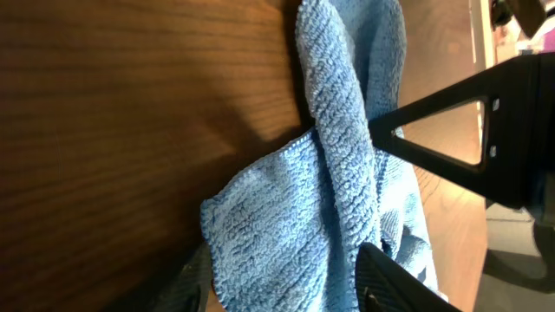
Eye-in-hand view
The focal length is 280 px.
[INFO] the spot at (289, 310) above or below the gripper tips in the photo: Below
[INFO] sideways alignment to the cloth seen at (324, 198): Right 2.3 centimetres
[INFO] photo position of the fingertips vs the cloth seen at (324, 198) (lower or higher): Lower
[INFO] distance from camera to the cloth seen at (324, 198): 14.0 centimetres
